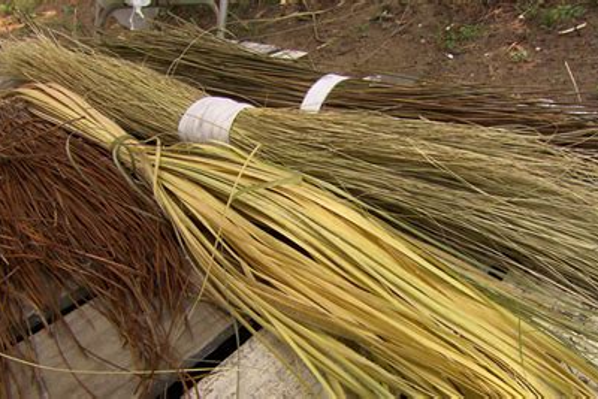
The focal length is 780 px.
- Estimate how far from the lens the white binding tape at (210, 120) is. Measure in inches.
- Roughly 31.6 inches from the viewpoint.
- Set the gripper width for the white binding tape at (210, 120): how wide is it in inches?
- Looks like 1.9 inches.
